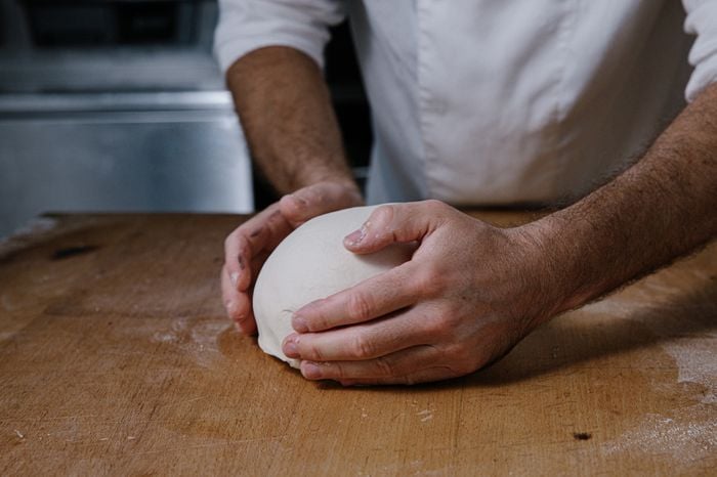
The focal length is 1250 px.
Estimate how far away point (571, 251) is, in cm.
84.1
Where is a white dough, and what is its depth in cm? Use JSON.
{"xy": [314, 271], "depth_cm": 86.3}
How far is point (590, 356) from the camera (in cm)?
87.9
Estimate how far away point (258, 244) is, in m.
0.951
